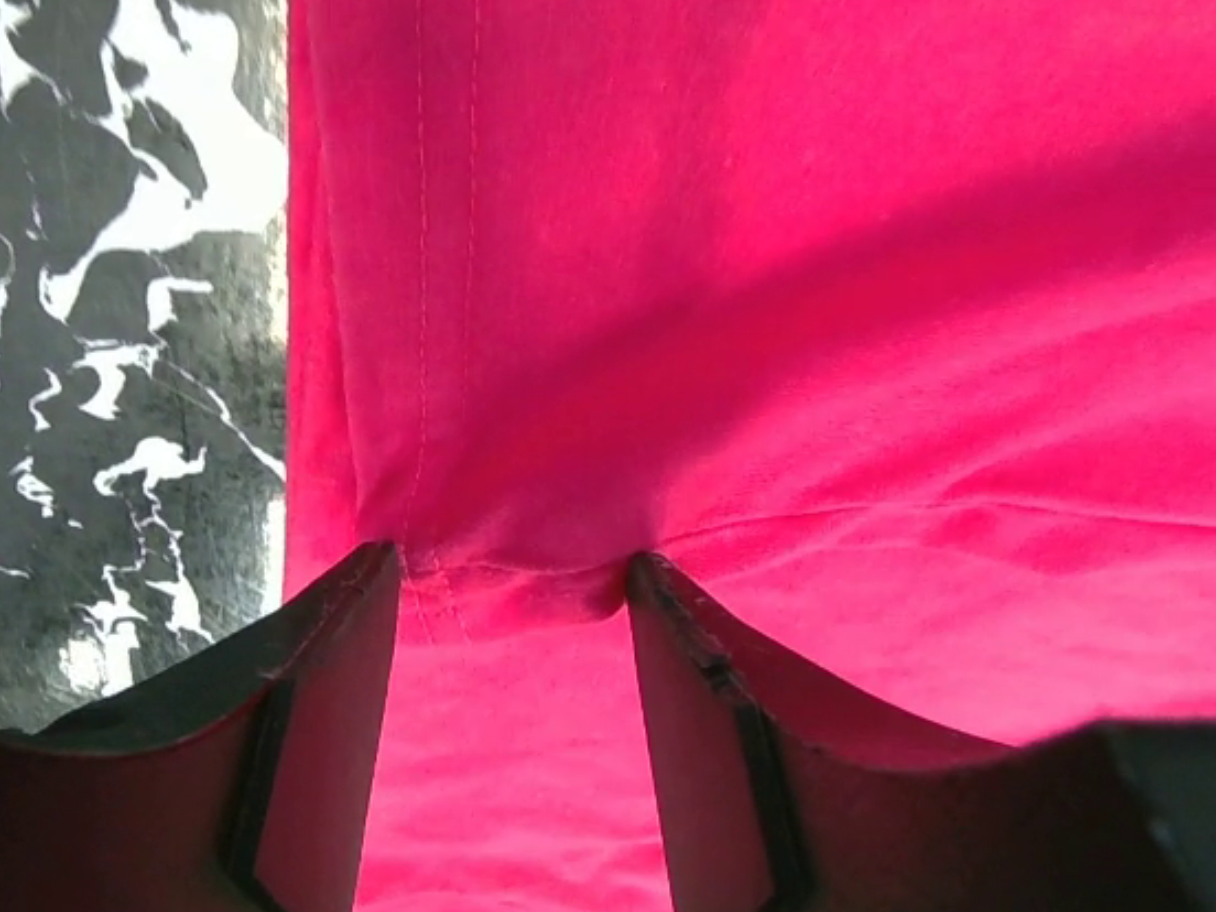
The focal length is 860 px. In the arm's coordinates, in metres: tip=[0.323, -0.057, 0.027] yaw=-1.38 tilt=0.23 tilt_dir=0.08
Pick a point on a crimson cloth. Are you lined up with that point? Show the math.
Crimson cloth: pixel (780, 258)
Spot straight below the gripper: (512, 554)
Gap right in the picture: about 0.040 m
Gap up in the picture: about 0.052 m
Picture right, in the arm's axes = (cos(yaw), sin(yaw)) = (cos(-1.38), sin(-1.38)) = (0.190, -0.982)
Picture up, in the arm's axes = (-sin(yaw), cos(yaw)) = (0.982, 0.190)
Move = gap right * picture right + gap up * picture up = 0.040 * (0.190, -0.982) + 0.052 * (0.982, 0.190) = (0.059, -0.029) m
Target = tip + move = (0.323, -0.057) + (0.059, -0.029) = (0.382, -0.086) m
Length of the move = sqrt(0.059^2 + (-0.029)^2) = 0.066 m
Lined up (within 0.02 m)? 0.066 >= 0.02, so no
